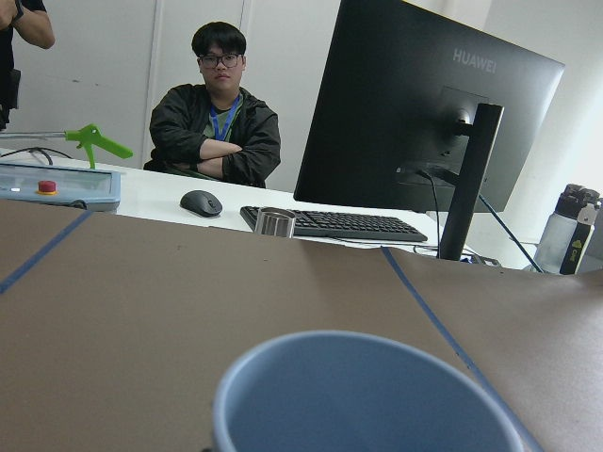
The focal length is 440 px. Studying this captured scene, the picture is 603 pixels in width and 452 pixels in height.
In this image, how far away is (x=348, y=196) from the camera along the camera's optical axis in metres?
0.709

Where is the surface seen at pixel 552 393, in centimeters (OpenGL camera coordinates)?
(21.2, -14.3, -36.8)

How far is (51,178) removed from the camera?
89.0 centimetres

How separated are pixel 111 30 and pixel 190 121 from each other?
102.4 cm

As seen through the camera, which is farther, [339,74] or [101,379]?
[339,74]

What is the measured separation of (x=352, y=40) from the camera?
0.603 m

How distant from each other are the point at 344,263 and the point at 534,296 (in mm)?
261

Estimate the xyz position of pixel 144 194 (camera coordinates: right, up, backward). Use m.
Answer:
(-0.366, 0.070, -1.008)

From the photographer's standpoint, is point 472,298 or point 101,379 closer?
point 101,379

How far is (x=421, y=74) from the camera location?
0.675 m

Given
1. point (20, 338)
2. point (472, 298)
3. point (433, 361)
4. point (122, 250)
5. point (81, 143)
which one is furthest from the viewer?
point (81, 143)

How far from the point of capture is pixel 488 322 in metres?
0.476

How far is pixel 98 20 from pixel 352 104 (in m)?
2.076

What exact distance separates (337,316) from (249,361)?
26.5 centimetres

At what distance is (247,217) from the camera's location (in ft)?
3.175

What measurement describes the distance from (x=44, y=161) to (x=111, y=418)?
986mm

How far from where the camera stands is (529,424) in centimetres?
32.3

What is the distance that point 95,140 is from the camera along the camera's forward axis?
42.11 inches

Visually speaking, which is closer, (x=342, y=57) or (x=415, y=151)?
(x=342, y=57)

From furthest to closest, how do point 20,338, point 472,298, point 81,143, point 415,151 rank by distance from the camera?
point 81,143
point 415,151
point 472,298
point 20,338

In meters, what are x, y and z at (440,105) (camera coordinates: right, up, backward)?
(0.227, 0.196, -0.718)

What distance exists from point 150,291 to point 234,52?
128.5cm

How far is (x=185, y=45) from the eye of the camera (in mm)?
2272
